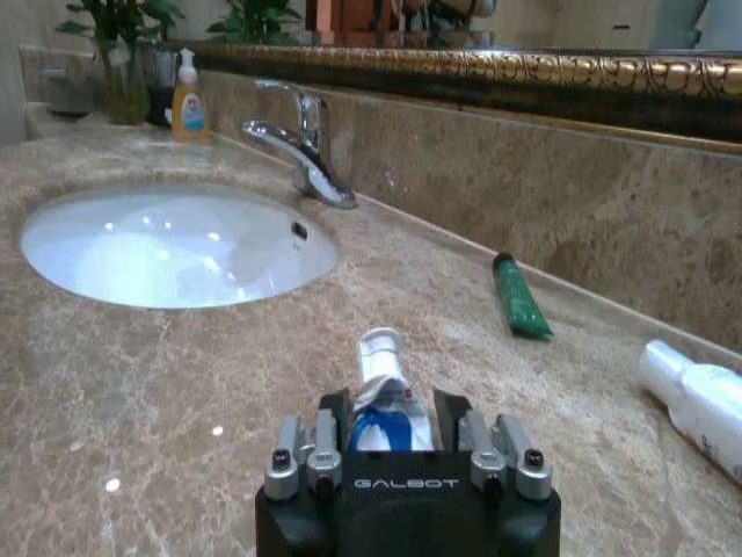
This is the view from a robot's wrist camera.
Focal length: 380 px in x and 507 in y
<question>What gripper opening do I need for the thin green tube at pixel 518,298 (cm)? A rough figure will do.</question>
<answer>About 3 centimetres</answer>
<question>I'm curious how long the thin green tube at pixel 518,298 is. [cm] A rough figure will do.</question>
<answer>About 9 centimetres</answer>
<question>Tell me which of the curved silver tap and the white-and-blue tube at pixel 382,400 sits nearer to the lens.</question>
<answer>The white-and-blue tube</answer>
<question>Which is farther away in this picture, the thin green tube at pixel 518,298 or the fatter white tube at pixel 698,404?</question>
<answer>The thin green tube</answer>
